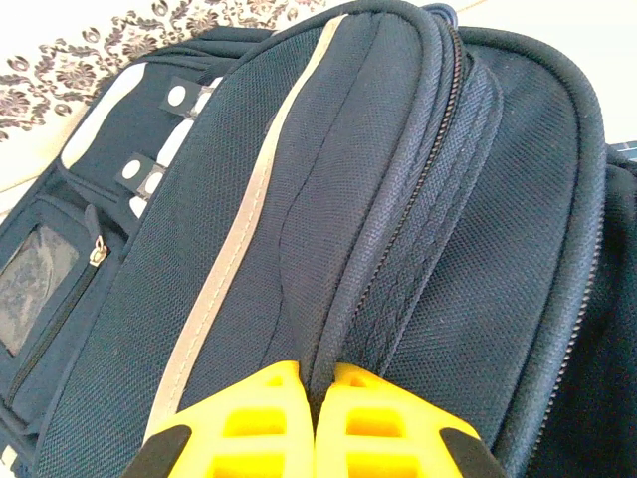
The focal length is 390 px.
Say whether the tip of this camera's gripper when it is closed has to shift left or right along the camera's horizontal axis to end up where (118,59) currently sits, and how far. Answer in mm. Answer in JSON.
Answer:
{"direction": "left", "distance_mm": 170}

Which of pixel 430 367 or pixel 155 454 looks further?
pixel 430 367

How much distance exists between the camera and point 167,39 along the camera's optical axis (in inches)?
13.60

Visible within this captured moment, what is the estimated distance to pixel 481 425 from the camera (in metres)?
0.079

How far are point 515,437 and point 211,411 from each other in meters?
0.058

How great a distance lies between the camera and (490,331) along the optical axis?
0.086 m

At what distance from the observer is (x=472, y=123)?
0.093 meters

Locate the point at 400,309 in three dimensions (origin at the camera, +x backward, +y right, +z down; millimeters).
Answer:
(-89, 20, 15)

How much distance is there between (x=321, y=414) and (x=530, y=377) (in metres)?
0.044

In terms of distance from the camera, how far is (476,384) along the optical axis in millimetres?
83

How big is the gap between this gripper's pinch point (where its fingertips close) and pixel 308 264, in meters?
0.029

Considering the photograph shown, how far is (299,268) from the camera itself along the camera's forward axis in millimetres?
96

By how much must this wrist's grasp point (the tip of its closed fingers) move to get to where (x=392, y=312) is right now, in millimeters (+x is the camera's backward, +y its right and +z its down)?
(6, 17, -19)

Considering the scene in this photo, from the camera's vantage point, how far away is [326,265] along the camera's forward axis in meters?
0.087

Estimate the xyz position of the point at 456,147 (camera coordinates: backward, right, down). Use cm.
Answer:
(-9.1, 3.4, -2.2)

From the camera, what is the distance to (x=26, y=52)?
0.299 metres

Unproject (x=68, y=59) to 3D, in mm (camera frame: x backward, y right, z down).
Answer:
(-318, -201, -150)

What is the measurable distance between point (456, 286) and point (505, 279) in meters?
0.011

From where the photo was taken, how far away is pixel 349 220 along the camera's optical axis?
3.39 inches

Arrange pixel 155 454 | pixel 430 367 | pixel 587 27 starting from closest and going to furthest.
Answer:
pixel 155 454
pixel 430 367
pixel 587 27

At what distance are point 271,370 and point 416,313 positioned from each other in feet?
0.118

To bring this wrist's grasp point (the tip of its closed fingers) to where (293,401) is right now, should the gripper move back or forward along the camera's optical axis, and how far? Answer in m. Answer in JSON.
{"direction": "back", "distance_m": 0.023}

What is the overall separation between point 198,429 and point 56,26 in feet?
1.140

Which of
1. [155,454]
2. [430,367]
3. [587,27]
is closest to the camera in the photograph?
[155,454]

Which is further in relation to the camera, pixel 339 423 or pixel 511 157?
pixel 511 157

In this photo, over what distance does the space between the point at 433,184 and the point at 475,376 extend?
4.3cm

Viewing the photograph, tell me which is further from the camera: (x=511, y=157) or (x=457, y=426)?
(x=511, y=157)
